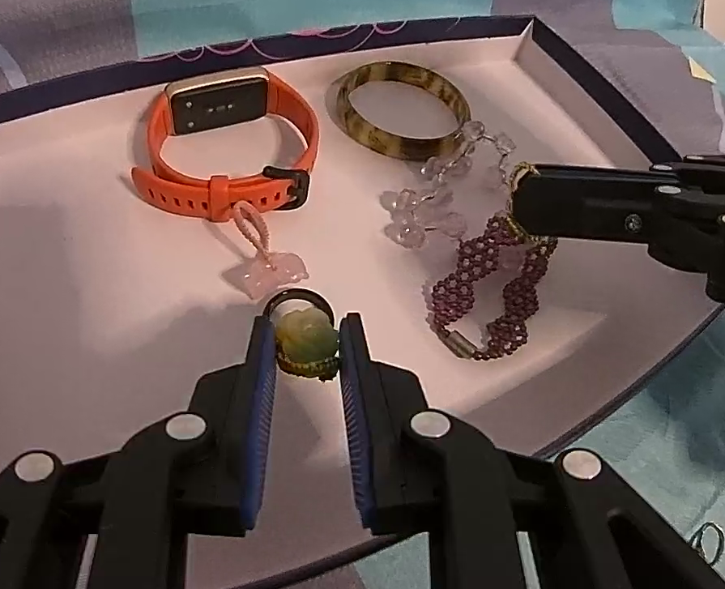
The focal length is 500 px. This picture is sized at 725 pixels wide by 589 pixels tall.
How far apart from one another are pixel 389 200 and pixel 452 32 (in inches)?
4.31

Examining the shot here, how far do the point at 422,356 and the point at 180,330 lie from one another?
77mm

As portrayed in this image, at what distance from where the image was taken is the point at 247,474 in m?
0.077

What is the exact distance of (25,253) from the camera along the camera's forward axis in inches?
5.77

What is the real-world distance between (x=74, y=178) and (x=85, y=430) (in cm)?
10.0

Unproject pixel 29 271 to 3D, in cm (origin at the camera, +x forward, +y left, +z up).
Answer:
(14.4, 11.4, 0.3)

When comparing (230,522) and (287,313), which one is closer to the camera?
(230,522)

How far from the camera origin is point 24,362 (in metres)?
0.129

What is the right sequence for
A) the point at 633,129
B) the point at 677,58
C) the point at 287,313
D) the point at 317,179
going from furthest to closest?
the point at 677,58 → the point at 633,129 → the point at 317,179 → the point at 287,313

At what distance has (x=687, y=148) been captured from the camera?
0.832 ft

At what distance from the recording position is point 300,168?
16.5 centimetres

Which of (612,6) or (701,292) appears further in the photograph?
(612,6)

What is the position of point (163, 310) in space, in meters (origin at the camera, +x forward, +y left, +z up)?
(0.149, 0.063, -0.007)

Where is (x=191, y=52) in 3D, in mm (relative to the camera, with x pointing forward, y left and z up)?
(175, 68, 97)

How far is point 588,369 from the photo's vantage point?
168 mm

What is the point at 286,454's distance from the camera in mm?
136

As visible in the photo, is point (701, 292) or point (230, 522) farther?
point (701, 292)

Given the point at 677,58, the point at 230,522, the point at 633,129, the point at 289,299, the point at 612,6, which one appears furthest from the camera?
the point at 612,6

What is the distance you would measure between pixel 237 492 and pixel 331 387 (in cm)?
7.7

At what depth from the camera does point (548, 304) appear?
0.586ft

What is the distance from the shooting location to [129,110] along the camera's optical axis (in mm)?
179

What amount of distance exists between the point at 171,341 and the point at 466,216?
4.63 inches

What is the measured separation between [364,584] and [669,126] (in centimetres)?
30.0
